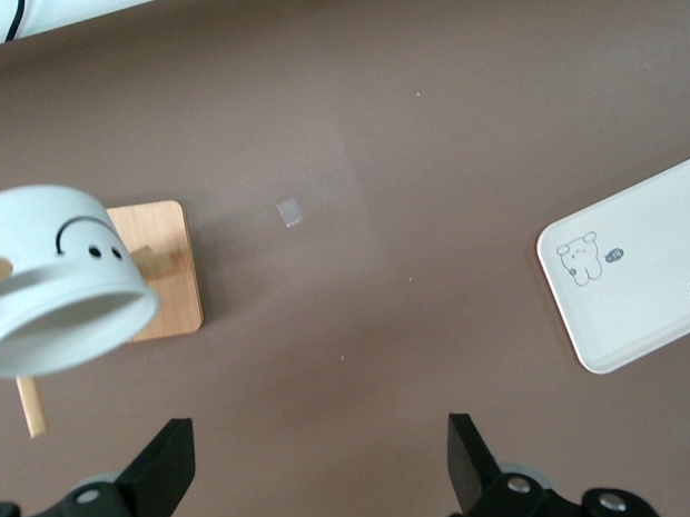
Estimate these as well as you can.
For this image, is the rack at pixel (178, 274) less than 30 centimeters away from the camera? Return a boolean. false
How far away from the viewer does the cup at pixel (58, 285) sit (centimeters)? The depth is 28.4 centimeters.
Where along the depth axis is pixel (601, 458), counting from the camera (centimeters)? Roughly 58.5 centimeters.
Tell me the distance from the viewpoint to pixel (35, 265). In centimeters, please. Roughly 28.2 centimeters.
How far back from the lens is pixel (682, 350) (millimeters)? I'd estimate 588 millimeters.
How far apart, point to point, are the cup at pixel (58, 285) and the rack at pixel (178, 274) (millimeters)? They're about 232 millimeters apart.
